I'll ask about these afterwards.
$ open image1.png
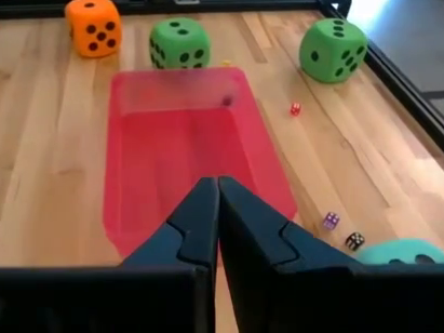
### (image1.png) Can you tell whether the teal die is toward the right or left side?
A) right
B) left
A

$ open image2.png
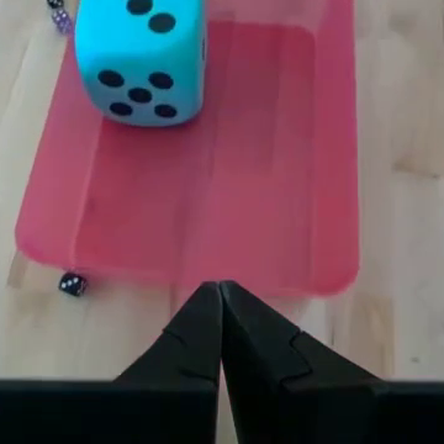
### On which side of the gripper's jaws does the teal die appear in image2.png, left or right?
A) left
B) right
A

